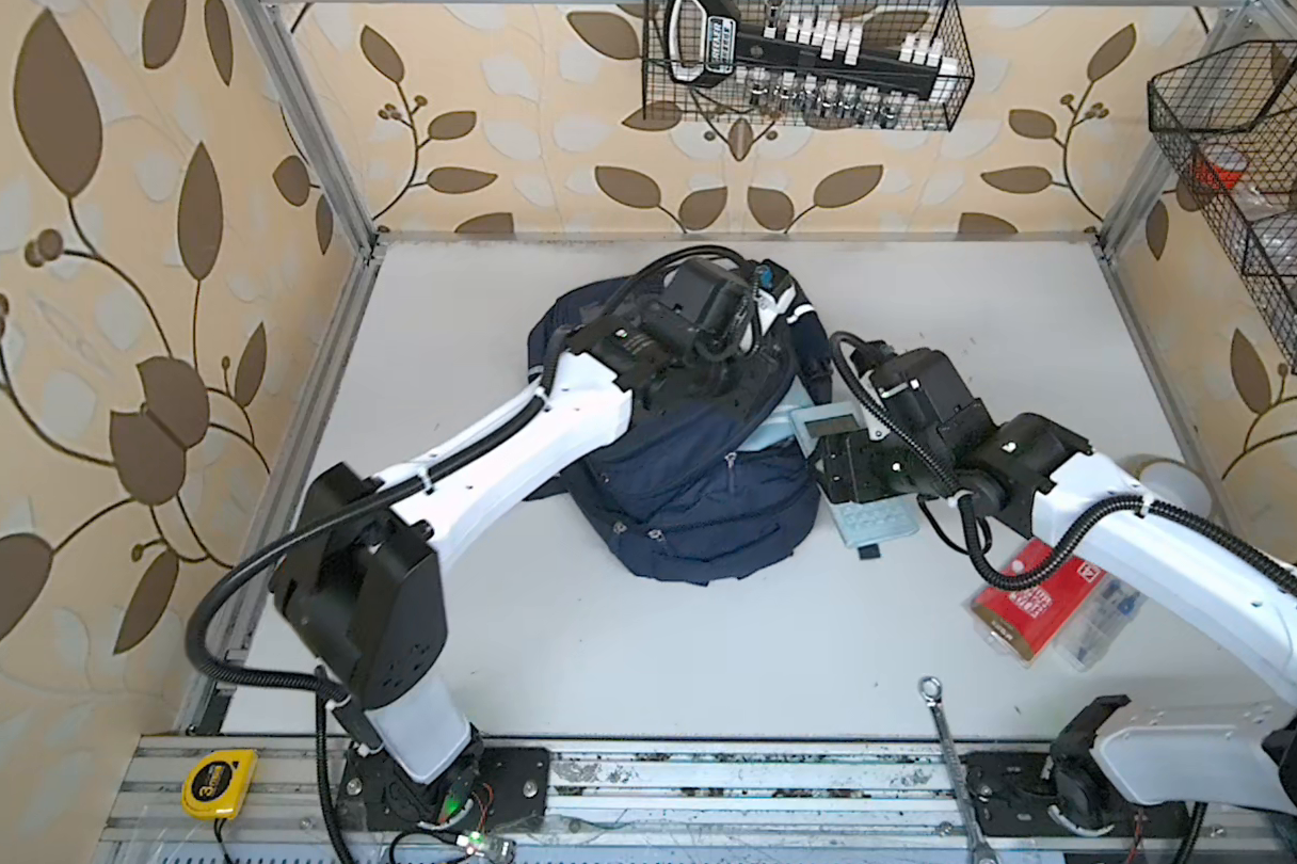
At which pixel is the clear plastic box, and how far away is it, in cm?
(1097, 626), 84.4 cm
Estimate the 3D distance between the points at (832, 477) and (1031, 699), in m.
0.34
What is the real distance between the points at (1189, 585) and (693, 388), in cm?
36.8
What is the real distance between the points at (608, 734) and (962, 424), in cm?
48.0
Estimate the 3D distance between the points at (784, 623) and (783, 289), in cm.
38.1
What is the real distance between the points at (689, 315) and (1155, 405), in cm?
74.8
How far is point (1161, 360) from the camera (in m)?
1.15
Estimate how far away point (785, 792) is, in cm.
76.2
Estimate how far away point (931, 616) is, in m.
0.86
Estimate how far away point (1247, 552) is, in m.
0.47
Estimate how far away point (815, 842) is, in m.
0.73
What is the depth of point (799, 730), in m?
0.79
